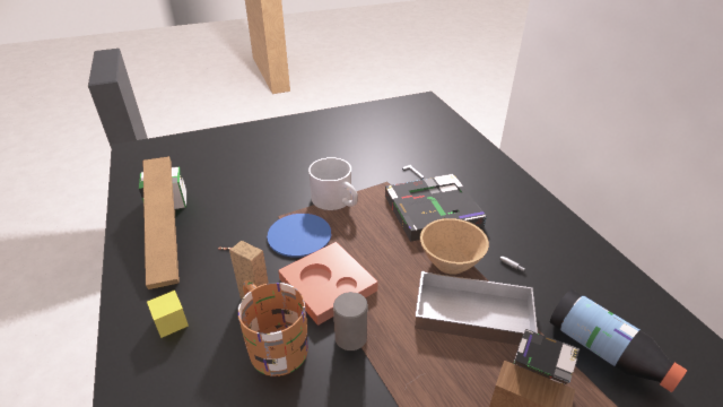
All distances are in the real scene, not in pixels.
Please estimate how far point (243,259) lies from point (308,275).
~11.6 cm
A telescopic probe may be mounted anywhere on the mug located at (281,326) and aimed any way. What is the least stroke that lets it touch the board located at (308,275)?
~2.2 cm
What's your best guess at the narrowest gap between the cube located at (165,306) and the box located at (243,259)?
~7.4 cm
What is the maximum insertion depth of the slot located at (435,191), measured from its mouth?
~0.5 cm
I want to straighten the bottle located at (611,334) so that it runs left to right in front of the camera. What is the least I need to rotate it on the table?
~48°
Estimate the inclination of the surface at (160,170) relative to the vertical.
~74°
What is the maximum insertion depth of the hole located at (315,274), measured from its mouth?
~1.0 cm
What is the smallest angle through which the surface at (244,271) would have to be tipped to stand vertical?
~0°
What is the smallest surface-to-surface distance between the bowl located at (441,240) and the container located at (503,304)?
~1.1 cm
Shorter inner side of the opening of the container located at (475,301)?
~7.4 cm
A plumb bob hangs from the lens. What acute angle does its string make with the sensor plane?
~38°
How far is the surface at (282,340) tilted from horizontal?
~90°
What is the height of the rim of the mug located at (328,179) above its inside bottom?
~5.8 cm
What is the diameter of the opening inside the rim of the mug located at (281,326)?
~7.2 cm
